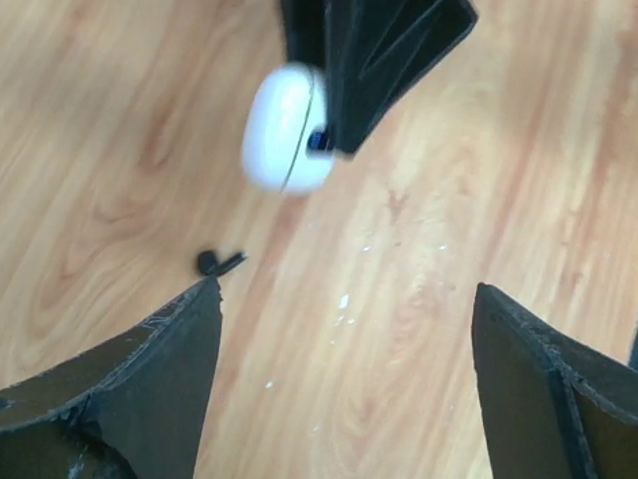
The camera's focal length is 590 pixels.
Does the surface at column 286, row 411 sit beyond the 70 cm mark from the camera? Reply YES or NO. NO
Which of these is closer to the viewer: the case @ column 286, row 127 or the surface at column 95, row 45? the case @ column 286, row 127
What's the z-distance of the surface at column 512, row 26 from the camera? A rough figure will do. 44 cm
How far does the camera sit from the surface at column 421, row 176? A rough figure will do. 41 cm
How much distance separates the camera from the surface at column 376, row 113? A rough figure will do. 25 cm
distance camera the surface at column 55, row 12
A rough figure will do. 38 cm
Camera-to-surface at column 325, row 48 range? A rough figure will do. 24 cm
